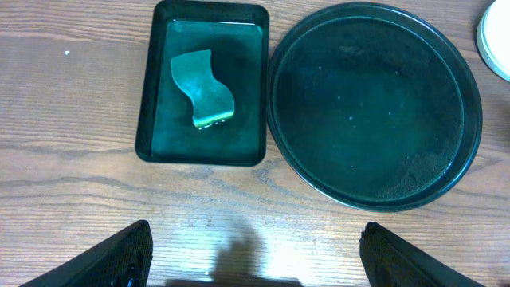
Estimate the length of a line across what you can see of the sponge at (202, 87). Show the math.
Actual size ≈ 11.9 cm
Opposite edges: (187, 53), (218, 121)
Apparent size = sqrt((218 - 187)^2 + (121 - 53)^2) = 75 px
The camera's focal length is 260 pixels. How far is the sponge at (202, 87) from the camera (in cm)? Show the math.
Depth = focal length * actual size / apparent size = 260 * 11.9 / 75 = 41.3 cm
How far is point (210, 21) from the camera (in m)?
0.448
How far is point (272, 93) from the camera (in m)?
0.425
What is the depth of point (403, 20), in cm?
46.3
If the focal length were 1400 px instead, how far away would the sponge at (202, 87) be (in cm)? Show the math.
Depth = focal length * actual size / apparent size = 1400 * 11.9 / 75 = 222.1 cm
